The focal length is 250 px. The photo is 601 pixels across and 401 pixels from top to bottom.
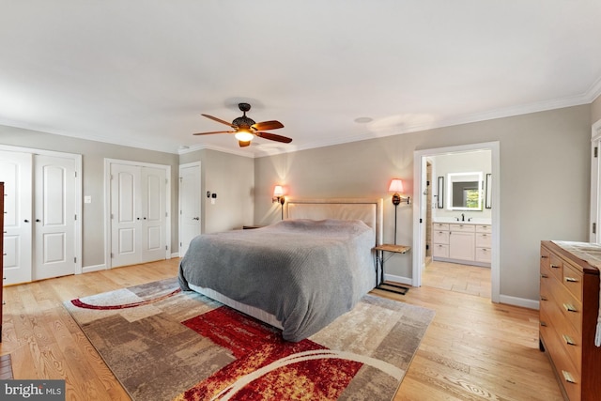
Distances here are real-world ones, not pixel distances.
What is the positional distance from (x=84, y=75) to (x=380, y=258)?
431 centimetres

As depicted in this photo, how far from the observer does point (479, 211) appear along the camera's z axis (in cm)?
543

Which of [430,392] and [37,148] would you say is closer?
[430,392]

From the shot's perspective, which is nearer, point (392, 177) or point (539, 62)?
point (539, 62)

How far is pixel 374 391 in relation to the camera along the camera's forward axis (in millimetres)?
1745

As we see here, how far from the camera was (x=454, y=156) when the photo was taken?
566 centimetres

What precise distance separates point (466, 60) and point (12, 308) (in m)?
5.47

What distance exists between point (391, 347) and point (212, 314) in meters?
1.93

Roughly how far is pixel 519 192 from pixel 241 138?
351 cm

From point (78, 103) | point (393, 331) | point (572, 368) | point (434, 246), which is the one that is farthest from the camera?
point (434, 246)

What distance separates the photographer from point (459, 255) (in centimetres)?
519

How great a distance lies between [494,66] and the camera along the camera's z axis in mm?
2205

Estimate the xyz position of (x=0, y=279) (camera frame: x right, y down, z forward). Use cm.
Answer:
(-273, 72, 231)

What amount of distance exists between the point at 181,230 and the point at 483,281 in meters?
5.93

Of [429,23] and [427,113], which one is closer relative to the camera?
[429,23]

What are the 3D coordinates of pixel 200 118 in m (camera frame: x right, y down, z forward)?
(-1.46, -1.20, 3.71)

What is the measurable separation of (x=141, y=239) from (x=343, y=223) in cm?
418

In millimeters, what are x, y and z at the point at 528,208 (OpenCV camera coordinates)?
(2775, 92, 3092)

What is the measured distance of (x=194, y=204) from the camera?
546 centimetres

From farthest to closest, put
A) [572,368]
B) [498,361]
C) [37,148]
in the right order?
1. [37,148]
2. [498,361]
3. [572,368]

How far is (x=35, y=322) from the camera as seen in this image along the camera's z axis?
8.75 ft

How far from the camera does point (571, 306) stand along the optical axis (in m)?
1.49

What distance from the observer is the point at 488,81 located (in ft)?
8.14
